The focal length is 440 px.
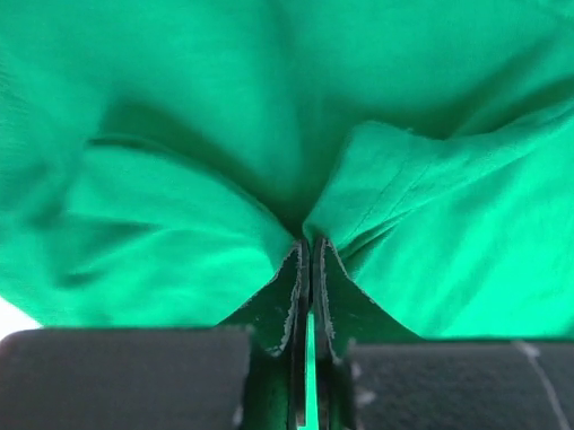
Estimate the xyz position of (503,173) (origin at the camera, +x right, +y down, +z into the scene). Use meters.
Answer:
(0.080, -0.015, 0.158)

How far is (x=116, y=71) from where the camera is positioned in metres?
0.142

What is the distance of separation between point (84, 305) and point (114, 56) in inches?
3.97

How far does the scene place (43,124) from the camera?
15.1cm

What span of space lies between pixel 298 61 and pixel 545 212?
0.113 metres

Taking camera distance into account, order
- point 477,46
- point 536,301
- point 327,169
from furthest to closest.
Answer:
1. point 536,301
2. point 327,169
3. point 477,46

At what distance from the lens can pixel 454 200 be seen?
0.544 feet

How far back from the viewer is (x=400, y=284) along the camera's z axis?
0.623ft

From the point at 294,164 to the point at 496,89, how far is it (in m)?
0.072

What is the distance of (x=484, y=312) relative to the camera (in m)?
0.198

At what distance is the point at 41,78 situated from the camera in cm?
14.3

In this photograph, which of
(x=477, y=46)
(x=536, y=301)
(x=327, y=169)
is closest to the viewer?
(x=477, y=46)

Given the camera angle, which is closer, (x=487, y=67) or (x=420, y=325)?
(x=487, y=67)

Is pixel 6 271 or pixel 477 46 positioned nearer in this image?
pixel 477 46

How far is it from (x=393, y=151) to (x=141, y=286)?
0.370 ft

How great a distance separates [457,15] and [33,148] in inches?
5.74

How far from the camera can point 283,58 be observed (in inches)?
5.46

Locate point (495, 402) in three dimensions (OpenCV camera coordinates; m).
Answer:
(0.015, 0.013, 0.030)

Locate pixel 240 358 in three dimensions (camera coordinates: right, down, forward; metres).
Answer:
(-0.004, 0.013, 0.041)

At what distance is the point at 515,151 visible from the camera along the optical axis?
148mm

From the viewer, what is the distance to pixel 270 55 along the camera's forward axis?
13.8 cm

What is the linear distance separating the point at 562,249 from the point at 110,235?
18.1 centimetres

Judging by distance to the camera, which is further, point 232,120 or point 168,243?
point 168,243
